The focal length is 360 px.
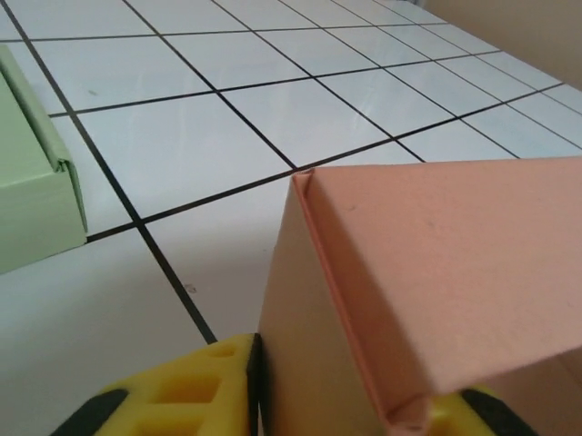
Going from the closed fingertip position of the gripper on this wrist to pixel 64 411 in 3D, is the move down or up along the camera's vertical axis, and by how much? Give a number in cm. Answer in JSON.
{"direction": "down", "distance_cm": 2.7}

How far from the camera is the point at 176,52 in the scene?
30.2cm

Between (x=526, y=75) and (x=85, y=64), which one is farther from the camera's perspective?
(x=526, y=75)

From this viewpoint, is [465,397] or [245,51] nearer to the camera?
[465,397]

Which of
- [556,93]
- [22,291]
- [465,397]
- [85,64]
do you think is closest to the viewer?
[465,397]

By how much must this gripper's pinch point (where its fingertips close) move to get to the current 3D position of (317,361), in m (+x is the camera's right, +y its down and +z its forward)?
(0.004, -0.009, -0.029)

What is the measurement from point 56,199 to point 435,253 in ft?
0.443

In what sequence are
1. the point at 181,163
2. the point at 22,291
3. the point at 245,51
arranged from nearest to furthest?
the point at 22,291 → the point at 181,163 → the point at 245,51

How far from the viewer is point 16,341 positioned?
4.91 inches

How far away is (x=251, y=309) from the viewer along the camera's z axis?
15.4 cm

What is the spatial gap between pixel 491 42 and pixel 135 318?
2.259ft

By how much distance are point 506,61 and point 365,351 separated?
595 mm

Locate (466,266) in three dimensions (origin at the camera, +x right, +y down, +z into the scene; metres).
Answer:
(0.030, 0.008, 0.060)

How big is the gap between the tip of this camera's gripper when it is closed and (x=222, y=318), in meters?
0.062

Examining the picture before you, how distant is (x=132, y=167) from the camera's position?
0.196m

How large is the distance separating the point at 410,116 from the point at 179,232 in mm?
234

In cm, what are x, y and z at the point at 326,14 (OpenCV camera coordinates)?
(4.9, -26.8, 46.7)

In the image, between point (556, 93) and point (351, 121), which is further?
point (556, 93)

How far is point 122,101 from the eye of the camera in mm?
236

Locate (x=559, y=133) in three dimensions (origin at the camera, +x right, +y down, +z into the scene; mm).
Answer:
(277, -88, 365)

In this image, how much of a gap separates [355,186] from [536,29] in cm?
66.2

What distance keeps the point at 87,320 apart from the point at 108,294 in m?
0.012

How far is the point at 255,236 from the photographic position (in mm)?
182

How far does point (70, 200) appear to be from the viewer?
0.139 meters

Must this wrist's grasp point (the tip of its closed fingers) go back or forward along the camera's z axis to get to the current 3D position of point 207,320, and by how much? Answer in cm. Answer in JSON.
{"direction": "forward", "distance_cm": 5.2}

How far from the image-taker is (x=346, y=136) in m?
0.268

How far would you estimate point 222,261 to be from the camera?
16.7 cm
